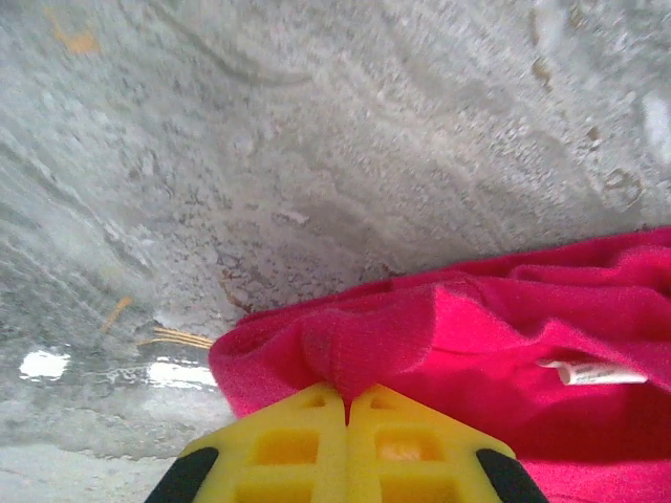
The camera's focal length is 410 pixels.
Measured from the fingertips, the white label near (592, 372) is 9.0 centimeters away.
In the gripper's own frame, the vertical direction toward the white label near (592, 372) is down.
